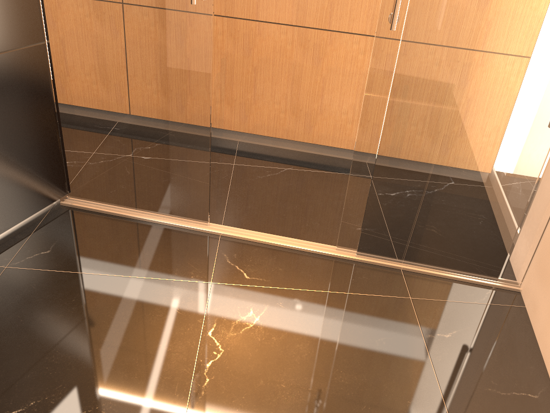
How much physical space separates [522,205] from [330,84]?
64.8 inches

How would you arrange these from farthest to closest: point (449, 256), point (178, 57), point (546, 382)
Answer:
point (449, 256) → point (178, 57) → point (546, 382)

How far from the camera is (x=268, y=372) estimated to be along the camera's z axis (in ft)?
6.67

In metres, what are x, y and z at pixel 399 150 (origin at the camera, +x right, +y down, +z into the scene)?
(0.59, -0.27, 2.39)

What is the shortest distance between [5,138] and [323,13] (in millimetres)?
2087

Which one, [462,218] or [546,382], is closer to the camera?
[546,382]

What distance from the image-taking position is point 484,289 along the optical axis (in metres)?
2.62

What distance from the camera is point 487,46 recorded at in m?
2.10

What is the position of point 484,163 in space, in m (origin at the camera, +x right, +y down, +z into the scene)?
(0.98, -0.20, 2.34)

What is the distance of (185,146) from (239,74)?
1.21 metres

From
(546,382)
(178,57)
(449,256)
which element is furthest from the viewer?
(449,256)

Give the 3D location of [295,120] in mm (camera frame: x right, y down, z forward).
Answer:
(152, -643, 3745)

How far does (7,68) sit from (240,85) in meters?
1.69

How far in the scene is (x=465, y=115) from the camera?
225 cm

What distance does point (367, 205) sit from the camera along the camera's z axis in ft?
8.44

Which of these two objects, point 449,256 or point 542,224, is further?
point 449,256

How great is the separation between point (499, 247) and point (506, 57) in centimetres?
95

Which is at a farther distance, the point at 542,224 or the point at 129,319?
the point at 542,224

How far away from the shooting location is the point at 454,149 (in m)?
2.34

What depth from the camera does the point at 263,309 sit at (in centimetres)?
235

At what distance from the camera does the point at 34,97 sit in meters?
2.55

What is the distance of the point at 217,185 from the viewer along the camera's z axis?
10.9 ft

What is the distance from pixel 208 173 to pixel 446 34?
4.43 feet
